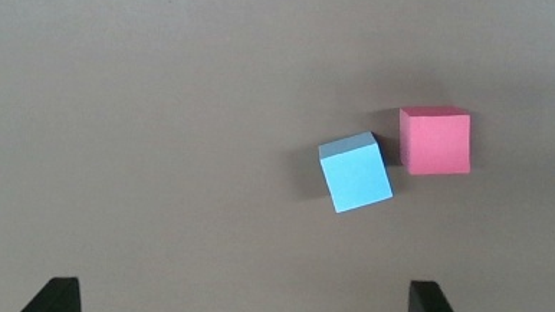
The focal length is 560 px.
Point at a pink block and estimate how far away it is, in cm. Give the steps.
Pixel: (433, 131)
Endpoints: (401, 140), (469, 140)
Apparent size = 469 - 401 = 68 px
True size ≈ 6.6 cm
Distance = focal length · true size / apparent size = 560 · 6.6 / 68 = 54.4 cm
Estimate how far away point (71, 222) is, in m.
0.646
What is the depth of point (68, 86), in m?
0.623
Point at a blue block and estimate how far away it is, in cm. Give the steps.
Pixel: (352, 161)
Endpoints: (327, 180), (383, 163)
Apparent size = √((383 - 327)² + (180 - 163)²) = 59 px
True size ≈ 5.9 cm
Distance = focal length · true size / apparent size = 560 · 5.9 / 59 = 56.0 cm
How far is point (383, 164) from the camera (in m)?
0.562
